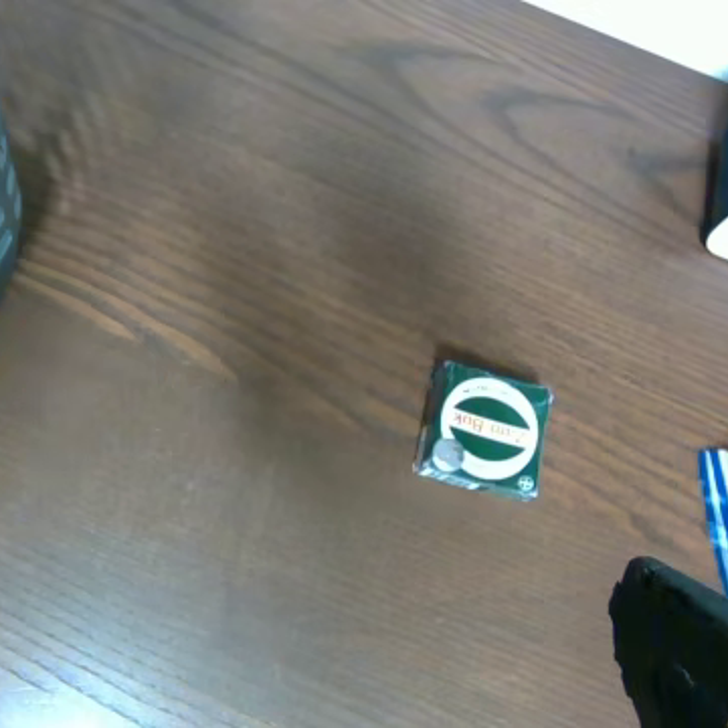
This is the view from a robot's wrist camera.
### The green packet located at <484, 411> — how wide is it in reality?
Roughly 0.065 metres

